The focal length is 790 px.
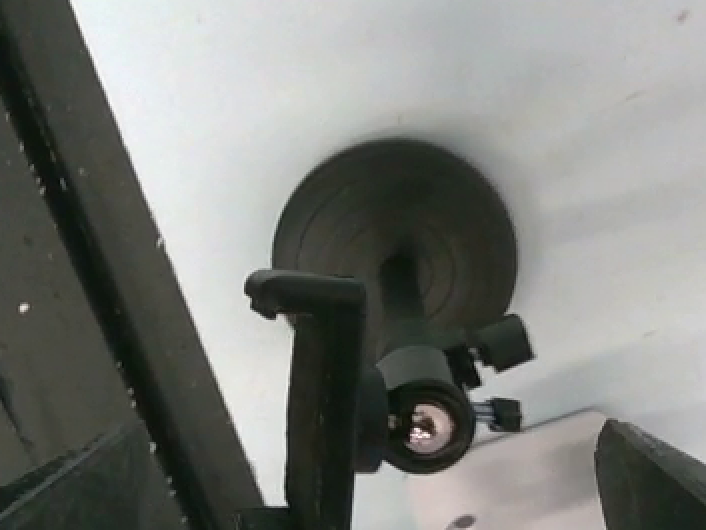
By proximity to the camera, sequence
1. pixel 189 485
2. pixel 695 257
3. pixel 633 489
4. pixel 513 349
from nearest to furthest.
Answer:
1. pixel 633 489
2. pixel 513 349
3. pixel 695 257
4. pixel 189 485

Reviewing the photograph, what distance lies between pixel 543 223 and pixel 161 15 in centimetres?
18.9

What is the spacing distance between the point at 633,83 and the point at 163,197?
214 mm

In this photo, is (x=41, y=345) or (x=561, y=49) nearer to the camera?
(x=561, y=49)

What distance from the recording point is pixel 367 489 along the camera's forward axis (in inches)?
15.56

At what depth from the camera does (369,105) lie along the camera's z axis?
34.9 cm

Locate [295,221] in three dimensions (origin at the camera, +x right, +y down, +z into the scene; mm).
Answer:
(-25, -19, 350)

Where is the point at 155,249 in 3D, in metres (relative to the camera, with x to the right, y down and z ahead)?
(-0.090, -0.007, 0.364)

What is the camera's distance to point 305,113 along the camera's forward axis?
35.0 centimetres

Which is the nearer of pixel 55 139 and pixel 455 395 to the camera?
pixel 455 395

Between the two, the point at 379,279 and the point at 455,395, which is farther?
the point at 379,279

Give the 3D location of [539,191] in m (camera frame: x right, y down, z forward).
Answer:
(0.085, -0.033, 0.358)

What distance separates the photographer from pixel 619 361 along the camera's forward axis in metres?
0.379

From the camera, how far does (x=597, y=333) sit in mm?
375

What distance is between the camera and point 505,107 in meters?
0.349

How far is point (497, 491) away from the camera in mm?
386

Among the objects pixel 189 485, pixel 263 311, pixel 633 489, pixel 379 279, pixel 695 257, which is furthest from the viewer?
pixel 189 485

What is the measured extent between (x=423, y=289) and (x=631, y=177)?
4.27 inches

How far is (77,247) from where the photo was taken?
362 mm

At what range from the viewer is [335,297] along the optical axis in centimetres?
17.9

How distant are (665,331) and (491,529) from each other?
133 millimetres

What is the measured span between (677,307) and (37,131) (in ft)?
1.000

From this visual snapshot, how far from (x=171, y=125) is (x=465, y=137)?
12.9 cm
